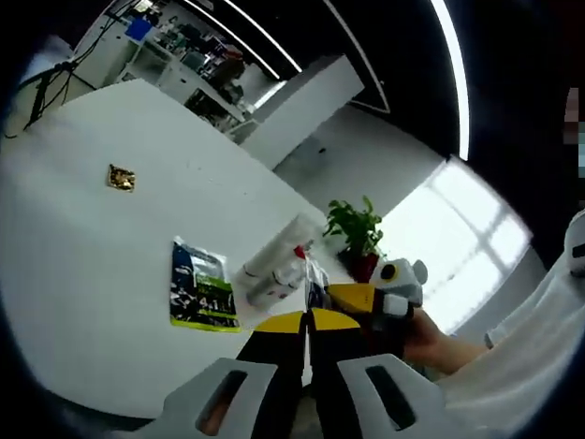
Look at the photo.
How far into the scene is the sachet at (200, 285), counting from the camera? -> That's 284 millimetres.
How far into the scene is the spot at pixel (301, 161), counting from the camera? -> That's 3717 millimetres.
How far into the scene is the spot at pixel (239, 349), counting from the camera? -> That's 251 millimetres.
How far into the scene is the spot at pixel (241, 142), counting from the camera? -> That's 2736 millimetres.
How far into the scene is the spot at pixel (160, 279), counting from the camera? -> That's 233 millimetres.
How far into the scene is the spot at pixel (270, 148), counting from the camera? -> That's 2970 millimetres.
